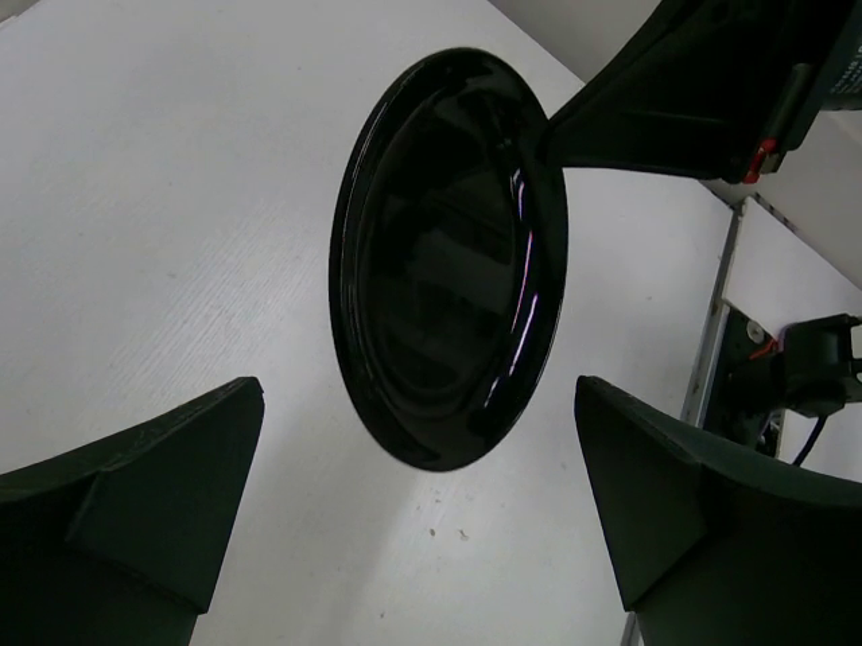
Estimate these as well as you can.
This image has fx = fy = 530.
### What's the depth of the black plate at (450, 232) in this frame? In centimetres, please. Round it.
21

### Should the end effector go left or right so it's aligned with the black plate at (450, 232)?
right

